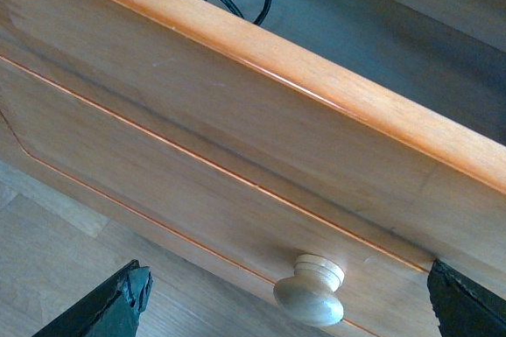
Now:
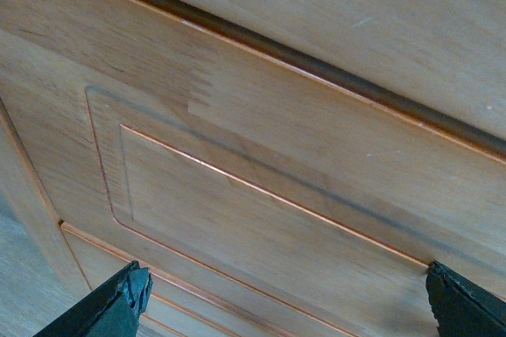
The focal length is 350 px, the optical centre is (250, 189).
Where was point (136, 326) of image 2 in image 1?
on the gripper
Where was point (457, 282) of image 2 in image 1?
on the gripper
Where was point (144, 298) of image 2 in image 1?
on the gripper
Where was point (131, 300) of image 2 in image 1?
on the gripper
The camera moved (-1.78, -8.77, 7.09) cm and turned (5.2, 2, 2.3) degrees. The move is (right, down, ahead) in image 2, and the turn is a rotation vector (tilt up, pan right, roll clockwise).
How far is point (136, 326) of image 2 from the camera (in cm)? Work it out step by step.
Match in image 1: it moves with the camera, so can't triangulate
Depth by eye ≈ 9.4 cm
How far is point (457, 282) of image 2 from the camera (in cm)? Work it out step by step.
Match in image 1: it moves with the camera, so can't triangulate
Depth by eye ≈ 8.5 cm
